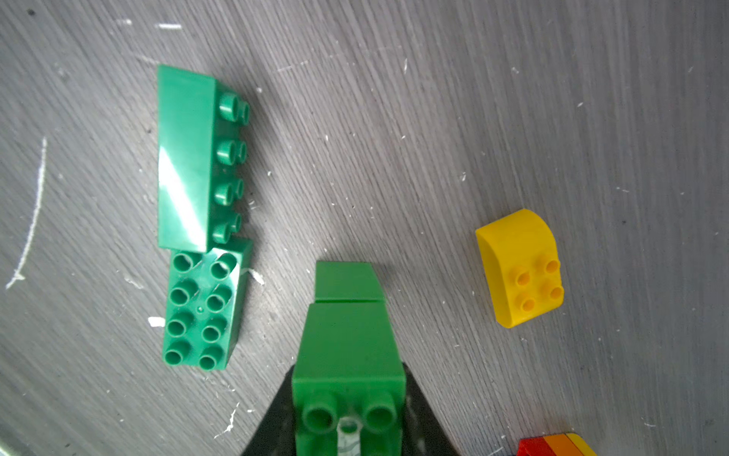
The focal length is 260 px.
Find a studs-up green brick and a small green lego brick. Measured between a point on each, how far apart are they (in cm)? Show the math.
Studs-up green brick: pixel (332, 398), depth ≈ 7.3 cm
Small green lego brick: pixel (203, 113), depth ≈ 9.1 cm
Offset in the image plane ≈ 9.6 cm
Depth offset = 9.1 - 7.3 = 1.8 cm
Total distance = √(offset in the image plane² + depth offset²) = √(9.6² + 1.8²) = 9.8 cm
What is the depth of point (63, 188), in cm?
12.1
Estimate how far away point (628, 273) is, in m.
0.165
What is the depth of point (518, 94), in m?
0.131
